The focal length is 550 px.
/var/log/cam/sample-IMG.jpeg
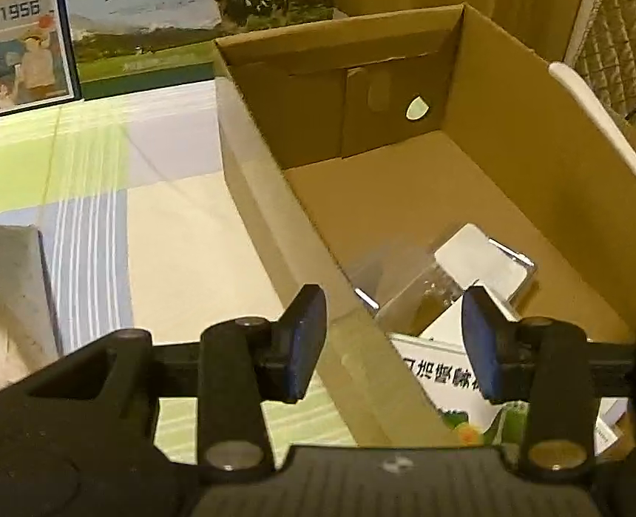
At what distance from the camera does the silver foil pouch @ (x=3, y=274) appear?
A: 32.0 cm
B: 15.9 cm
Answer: A
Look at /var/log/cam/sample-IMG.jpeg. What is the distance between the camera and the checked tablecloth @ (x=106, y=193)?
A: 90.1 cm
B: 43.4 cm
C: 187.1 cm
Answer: B
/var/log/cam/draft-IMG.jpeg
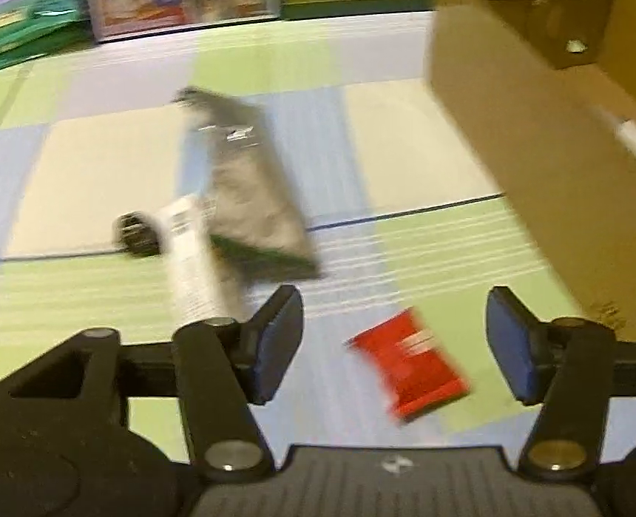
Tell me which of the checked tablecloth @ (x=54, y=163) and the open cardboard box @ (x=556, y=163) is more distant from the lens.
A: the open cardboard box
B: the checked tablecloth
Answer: B
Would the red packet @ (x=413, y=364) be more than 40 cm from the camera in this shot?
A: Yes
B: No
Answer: B
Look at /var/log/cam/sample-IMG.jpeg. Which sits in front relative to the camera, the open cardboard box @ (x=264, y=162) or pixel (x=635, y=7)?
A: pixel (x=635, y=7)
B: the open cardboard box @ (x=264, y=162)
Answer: B
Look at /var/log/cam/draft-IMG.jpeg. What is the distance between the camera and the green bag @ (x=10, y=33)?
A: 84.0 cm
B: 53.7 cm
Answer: B
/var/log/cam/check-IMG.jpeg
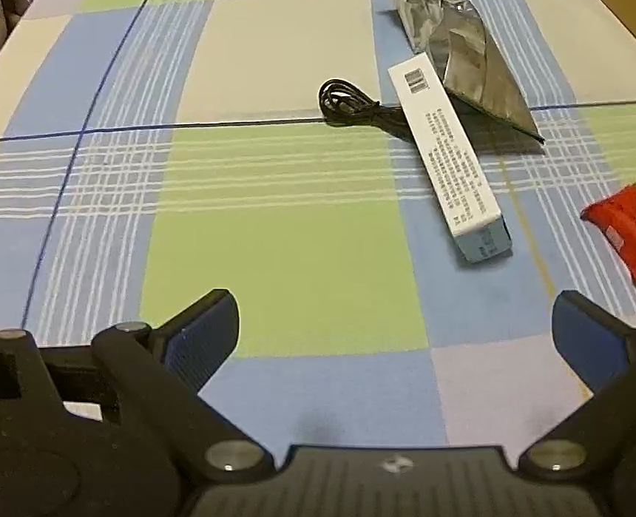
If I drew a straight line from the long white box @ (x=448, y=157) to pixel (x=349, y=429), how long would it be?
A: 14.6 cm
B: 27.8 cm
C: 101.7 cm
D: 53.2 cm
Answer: A
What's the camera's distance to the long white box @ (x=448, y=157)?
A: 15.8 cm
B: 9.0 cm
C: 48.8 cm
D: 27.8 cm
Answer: D
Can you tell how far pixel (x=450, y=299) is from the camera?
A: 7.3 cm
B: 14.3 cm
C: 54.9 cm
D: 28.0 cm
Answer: D
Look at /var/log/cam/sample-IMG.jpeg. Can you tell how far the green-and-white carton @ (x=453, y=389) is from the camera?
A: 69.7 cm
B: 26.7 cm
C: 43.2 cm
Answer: B
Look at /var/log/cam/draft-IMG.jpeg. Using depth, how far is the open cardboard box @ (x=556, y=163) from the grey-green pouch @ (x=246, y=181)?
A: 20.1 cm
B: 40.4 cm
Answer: A
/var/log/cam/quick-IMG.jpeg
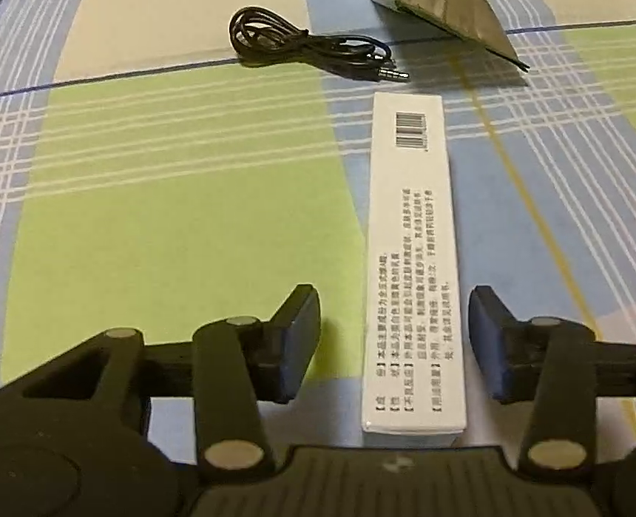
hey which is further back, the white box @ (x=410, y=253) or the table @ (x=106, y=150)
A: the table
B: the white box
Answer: A
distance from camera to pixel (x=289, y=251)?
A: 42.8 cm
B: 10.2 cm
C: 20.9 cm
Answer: C
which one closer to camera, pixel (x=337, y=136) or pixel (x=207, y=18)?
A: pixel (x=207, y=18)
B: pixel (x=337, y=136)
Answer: B
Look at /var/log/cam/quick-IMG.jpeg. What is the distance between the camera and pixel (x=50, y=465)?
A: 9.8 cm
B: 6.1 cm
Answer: B
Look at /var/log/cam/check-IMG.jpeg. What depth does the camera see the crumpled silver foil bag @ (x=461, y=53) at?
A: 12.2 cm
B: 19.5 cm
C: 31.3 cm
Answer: C
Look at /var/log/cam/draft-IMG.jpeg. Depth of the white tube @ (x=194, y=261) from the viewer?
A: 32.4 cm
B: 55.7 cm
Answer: A
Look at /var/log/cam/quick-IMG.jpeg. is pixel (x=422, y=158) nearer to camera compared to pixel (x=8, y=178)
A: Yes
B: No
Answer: A
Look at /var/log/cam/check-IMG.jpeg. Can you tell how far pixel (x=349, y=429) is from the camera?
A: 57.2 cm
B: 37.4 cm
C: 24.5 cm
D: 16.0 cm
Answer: C
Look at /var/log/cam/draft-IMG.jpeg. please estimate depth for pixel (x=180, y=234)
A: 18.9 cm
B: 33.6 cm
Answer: B
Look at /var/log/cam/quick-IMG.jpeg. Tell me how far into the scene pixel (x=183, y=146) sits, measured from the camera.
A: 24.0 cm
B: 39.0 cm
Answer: A
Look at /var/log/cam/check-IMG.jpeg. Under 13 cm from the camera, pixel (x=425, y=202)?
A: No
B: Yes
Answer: A
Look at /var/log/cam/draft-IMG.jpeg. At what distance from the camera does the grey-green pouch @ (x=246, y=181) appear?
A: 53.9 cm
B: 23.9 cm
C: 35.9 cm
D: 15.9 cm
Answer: C
